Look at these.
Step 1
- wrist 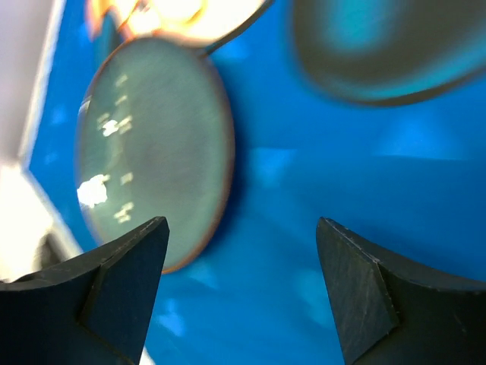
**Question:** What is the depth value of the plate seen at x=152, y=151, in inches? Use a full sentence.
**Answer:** Relative to the camera, the plate seen at x=152, y=151 sits at a depth of 11.4 inches.

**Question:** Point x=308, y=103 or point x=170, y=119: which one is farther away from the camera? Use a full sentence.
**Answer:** As for point x=308, y=103 and point x=170, y=119, the farther away is point x=170, y=119.

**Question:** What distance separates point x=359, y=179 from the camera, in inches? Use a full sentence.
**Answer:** The camera sees point x=359, y=179 at a depth of 7.1 inches.

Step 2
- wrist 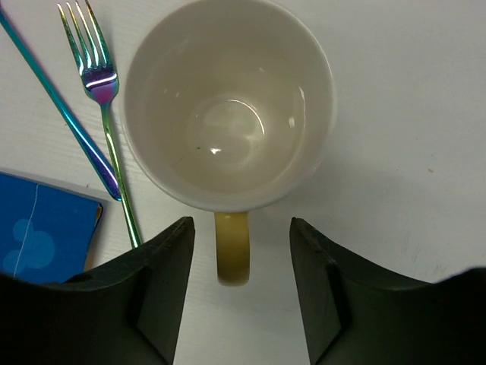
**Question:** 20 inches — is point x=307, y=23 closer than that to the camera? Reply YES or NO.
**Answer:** YES.

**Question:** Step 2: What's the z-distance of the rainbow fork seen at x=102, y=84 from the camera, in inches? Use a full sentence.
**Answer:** The estimated depth of the rainbow fork seen at x=102, y=84 from the camera is 7.9 inches.

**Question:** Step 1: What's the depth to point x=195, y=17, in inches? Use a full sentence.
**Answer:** Measured from the camera, point x=195, y=17 is 10.1 inches away.

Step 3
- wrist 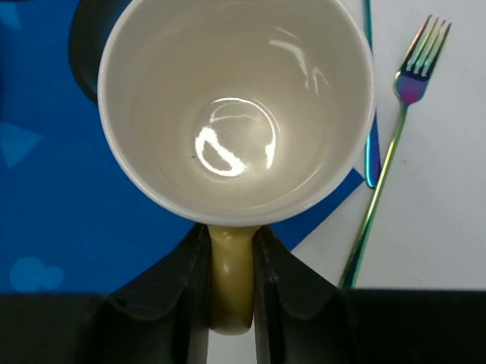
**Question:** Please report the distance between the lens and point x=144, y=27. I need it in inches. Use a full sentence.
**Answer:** From the viewpoint of this photo, point x=144, y=27 is 4.6 inches away.

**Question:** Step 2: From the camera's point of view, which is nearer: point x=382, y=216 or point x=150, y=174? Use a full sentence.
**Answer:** Measured from the camera, the closer of point x=382, y=216 and point x=150, y=174 is point x=150, y=174.

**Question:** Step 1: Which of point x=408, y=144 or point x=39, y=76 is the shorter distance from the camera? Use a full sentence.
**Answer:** Checking point x=408, y=144 against point x=39, y=76, the one with less depth is point x=408, y=144.

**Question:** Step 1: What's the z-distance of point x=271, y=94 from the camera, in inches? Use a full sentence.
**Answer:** Point x=271, y=94 appears at a camera distance of 8.4 inches.

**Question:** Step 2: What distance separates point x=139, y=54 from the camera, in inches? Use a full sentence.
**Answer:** The estimated depth of point x=139, y=54 from the camera is 4.2 inches.

